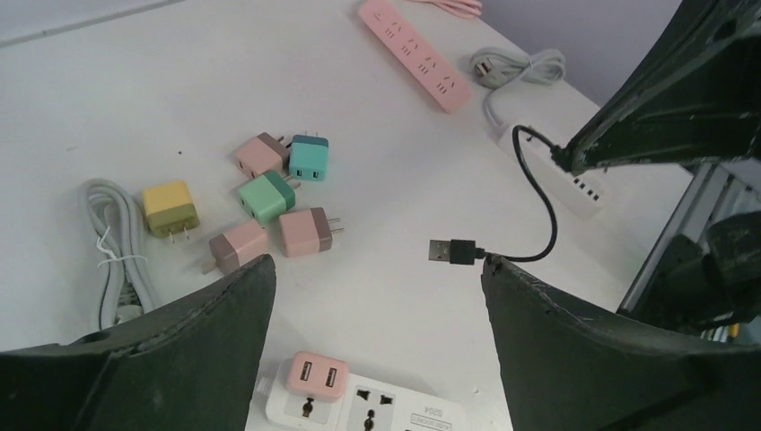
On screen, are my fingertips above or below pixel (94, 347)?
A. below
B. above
B. above
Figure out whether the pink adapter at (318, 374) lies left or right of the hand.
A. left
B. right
A. left
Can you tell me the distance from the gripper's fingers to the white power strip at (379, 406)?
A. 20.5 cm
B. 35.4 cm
A. 20.5 cm
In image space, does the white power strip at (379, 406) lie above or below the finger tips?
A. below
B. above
A. below
